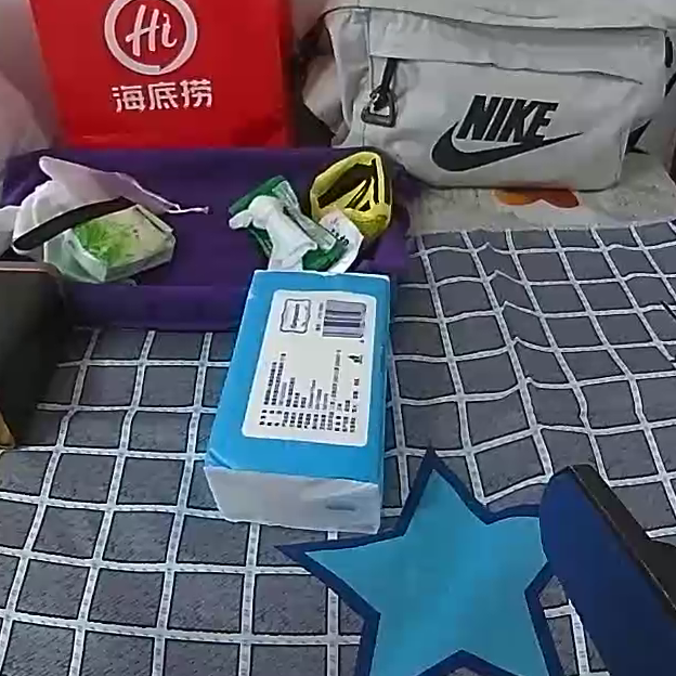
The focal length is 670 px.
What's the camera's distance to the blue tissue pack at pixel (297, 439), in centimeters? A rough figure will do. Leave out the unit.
33
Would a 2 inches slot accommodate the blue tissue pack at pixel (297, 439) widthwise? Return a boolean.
false
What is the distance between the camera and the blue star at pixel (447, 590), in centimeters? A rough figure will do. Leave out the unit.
31
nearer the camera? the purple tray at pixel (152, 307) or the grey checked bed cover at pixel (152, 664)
grey checked bed cover
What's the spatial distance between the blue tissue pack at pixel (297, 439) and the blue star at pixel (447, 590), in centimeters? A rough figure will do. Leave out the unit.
11
